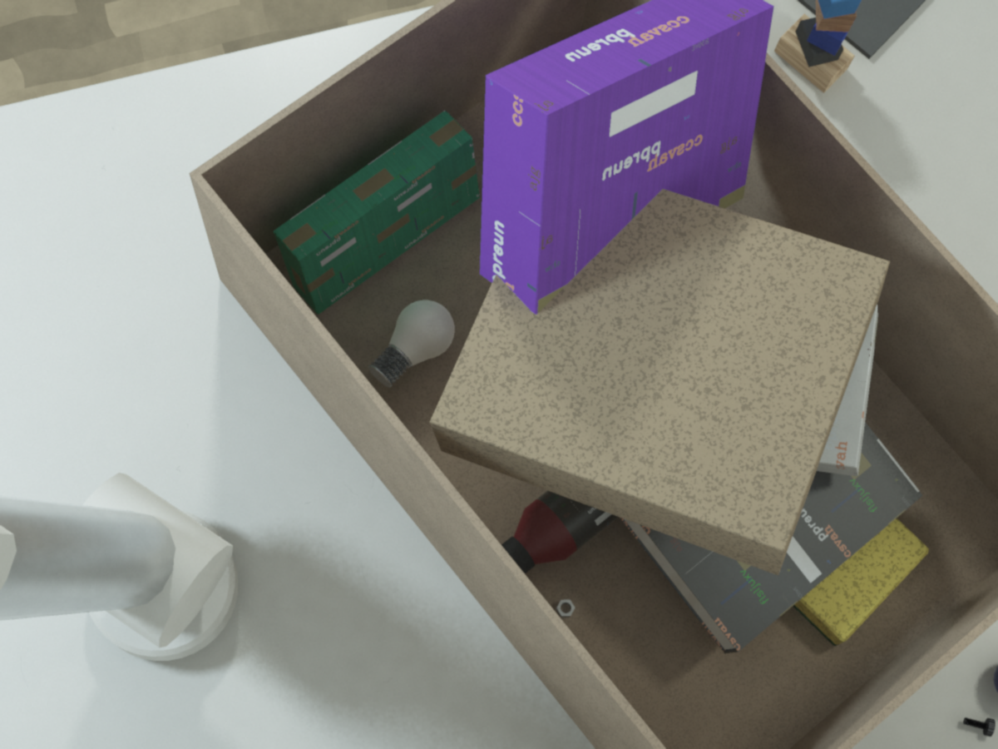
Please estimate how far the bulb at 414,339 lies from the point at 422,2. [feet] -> 3.9
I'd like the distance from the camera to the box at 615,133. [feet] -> 3.7
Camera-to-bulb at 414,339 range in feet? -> 4.4
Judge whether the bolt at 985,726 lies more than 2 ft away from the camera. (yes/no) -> Yes
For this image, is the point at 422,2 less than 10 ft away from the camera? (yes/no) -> Yes
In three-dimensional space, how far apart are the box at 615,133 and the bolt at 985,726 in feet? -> 1.9
